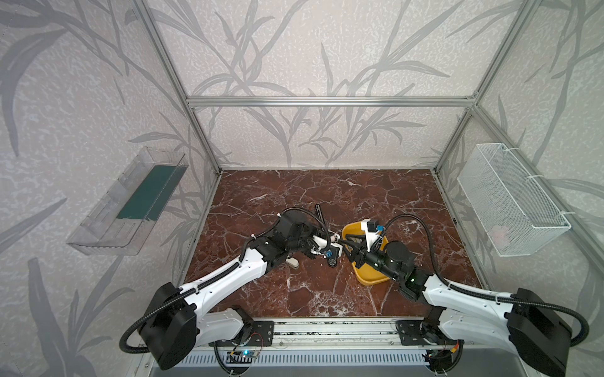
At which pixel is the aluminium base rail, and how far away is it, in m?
(254, 332), 0.748 m
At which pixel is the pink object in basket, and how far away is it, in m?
(499, 232), 0.750 m
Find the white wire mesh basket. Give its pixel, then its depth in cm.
(511, 218), 79.4 cm
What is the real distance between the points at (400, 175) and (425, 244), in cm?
39.3
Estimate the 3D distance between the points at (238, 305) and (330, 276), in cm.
34.1
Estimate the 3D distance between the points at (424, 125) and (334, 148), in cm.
43.6
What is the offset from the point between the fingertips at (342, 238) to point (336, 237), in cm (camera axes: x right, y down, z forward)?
-2.0, -0.2, 0.6
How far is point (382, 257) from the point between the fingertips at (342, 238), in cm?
14.6
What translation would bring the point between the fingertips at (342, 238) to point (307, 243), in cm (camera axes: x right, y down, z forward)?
-11.2, -0.6, -9.5
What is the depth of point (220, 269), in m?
0.50
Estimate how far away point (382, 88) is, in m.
0.95
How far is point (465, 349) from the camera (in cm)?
71.9
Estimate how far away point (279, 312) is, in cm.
80.1
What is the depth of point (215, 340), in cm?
73.7
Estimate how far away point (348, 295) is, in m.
0.84
